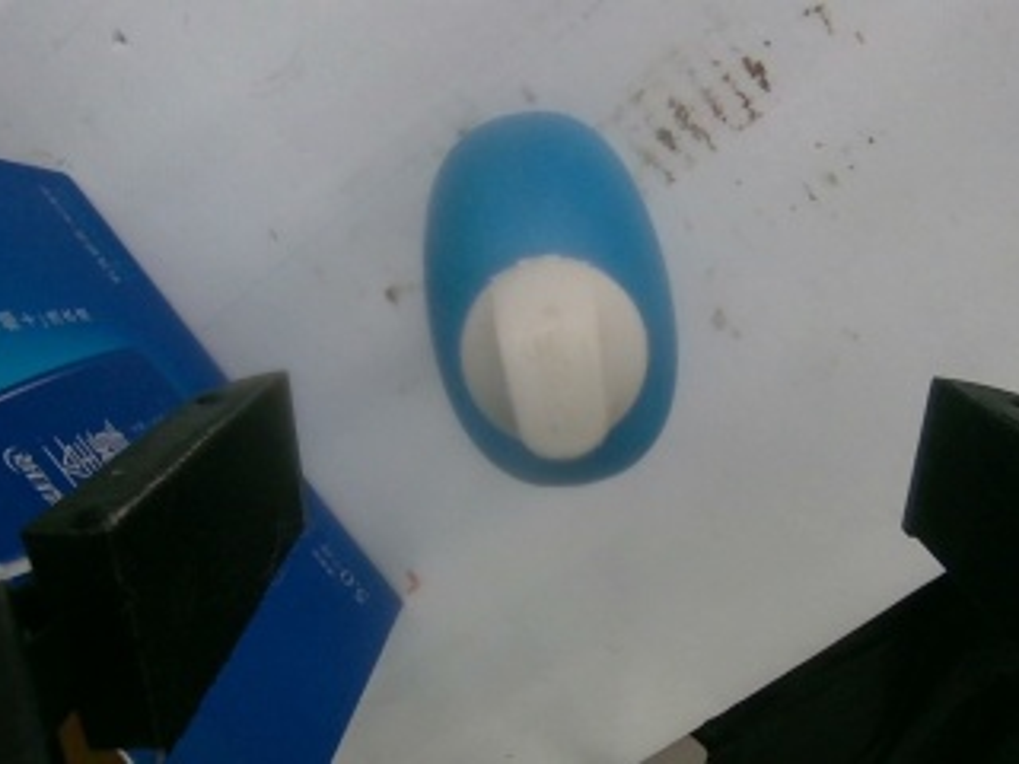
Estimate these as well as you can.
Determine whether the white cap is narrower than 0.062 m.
Yep
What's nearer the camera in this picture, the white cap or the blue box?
The white cap
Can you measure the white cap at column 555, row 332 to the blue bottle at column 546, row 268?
0.013 m
